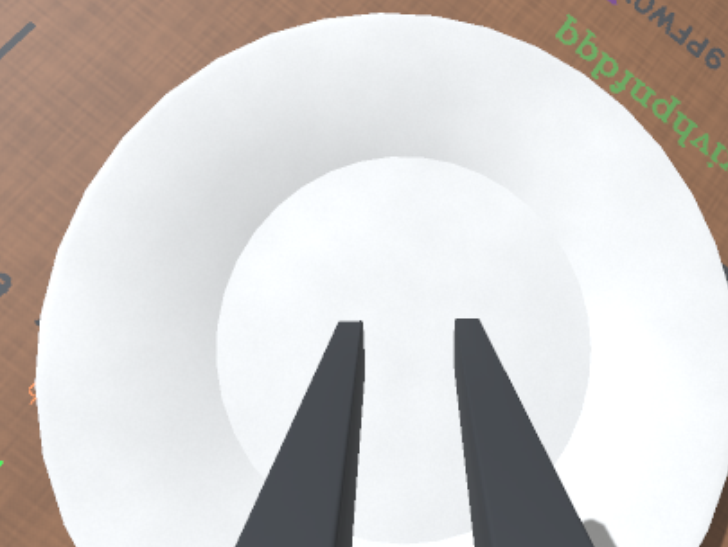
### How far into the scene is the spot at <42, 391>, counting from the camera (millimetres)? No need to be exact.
I'd estimate 180 mm.

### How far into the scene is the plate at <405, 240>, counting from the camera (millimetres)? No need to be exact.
I'd estimate 207 mm.

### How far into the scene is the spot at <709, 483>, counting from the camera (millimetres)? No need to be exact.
I'd estimate 195 mm.

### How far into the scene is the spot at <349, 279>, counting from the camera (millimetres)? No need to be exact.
I'd estimate 204 mm.

